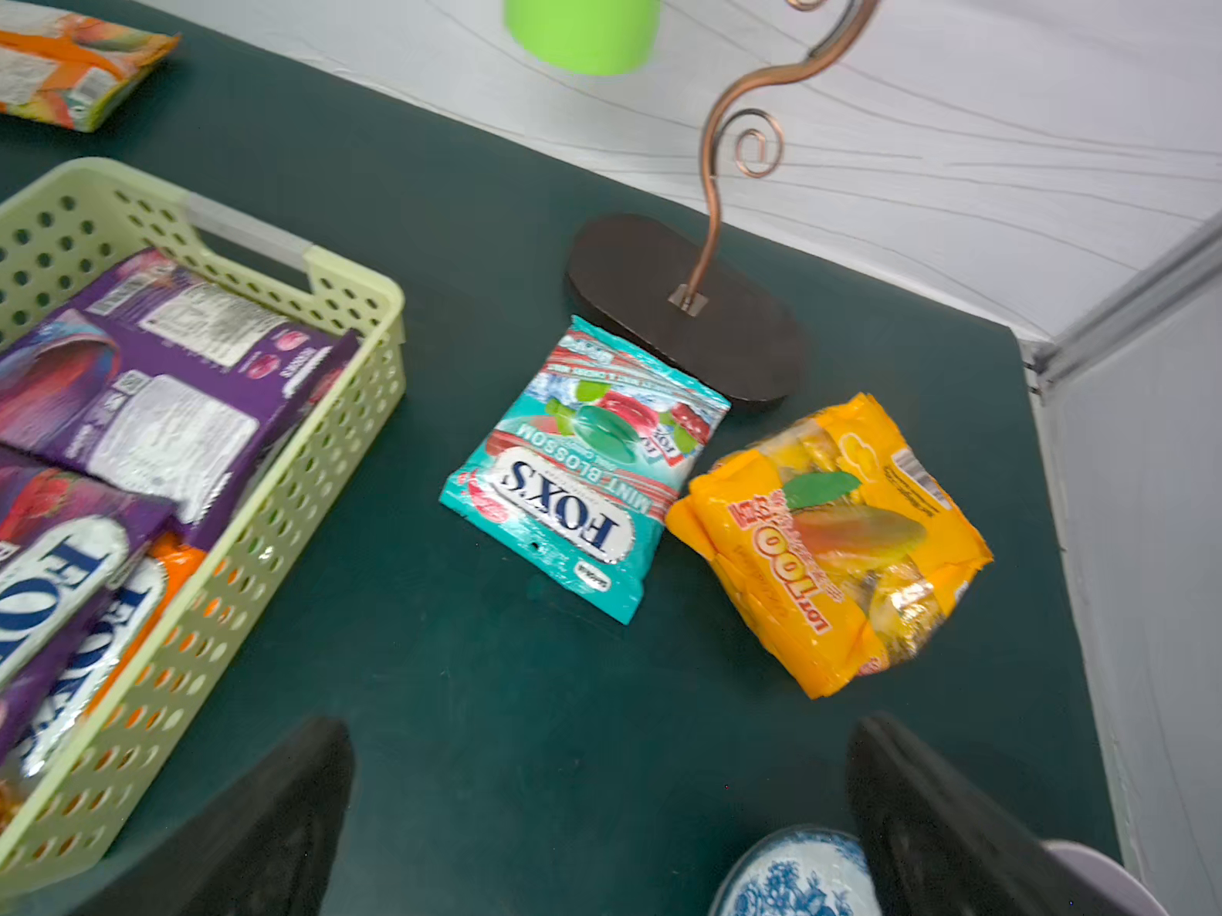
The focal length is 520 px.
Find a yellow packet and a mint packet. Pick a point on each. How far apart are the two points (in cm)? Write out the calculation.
Yellow packet: pixel (834, 545), depth ≈ 32.1 cm
Mint packet: pixel (586, 473), depth ≈ 34.7 cm
Offset across the image ≈ 15.8 cm
Depth offset = 34.7 - 32.1 = 2.6 cm
Straight-line distance = sqrt(offset across the image^2 + depth offset^2) = sqrt(15.8^2 + 2.6^2) = 16.0 cm
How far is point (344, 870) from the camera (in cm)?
24.6
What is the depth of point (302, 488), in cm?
27.2
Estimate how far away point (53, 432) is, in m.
0.26
